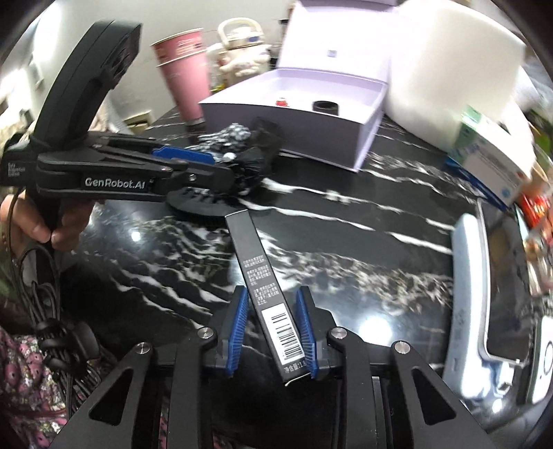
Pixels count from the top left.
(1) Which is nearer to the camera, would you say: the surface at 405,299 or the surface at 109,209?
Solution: the surface at 405,299
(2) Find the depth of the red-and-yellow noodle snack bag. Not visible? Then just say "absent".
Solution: absent
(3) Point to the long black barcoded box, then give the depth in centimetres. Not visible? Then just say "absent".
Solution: 266,283, 12.0cm
